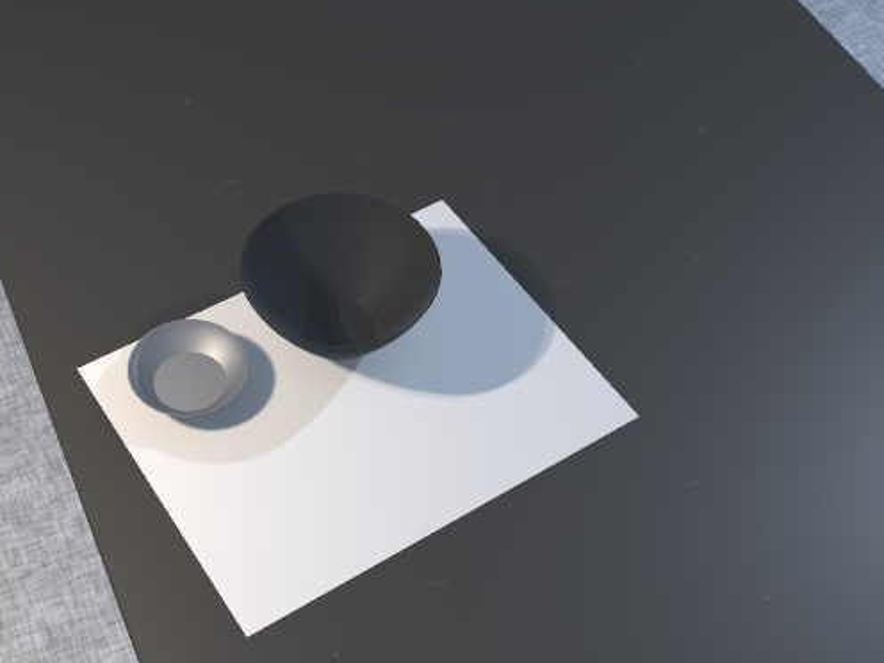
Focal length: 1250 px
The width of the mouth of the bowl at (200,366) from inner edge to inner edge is 11.1 centimetres.
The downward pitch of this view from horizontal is 52°.
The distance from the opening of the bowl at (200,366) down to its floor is 2.4 centimetres.
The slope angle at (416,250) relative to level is 64°.
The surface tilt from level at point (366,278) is 56°.
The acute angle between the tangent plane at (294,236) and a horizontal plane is 61°.
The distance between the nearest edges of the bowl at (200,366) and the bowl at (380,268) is 3.8 centimetres.
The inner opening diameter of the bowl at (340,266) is 18.4 centimetres.
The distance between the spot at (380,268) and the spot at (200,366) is 20.1 centimetres.
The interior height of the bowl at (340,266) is 9.4 centimetres.
